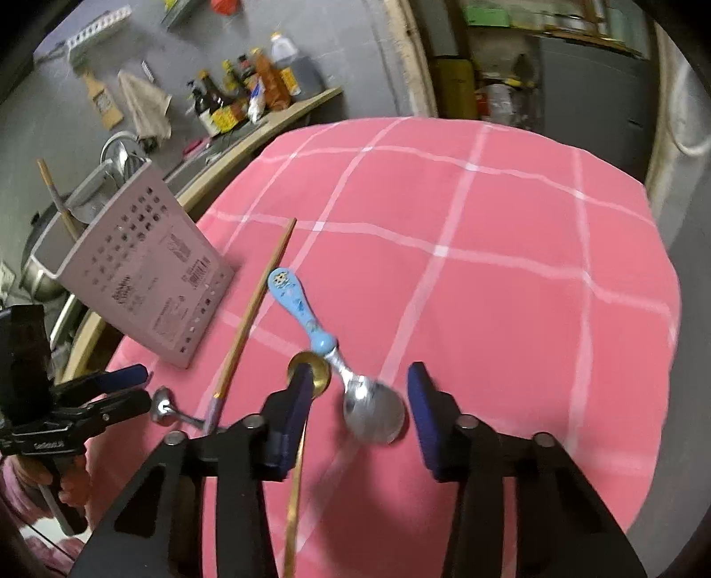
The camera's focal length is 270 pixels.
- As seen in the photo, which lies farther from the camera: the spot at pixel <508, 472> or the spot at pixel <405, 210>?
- the spot at pixel <405, 210>
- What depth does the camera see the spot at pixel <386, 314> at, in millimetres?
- Maybe 158 millimetres.
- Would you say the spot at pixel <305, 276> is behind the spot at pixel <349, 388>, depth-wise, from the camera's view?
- yes
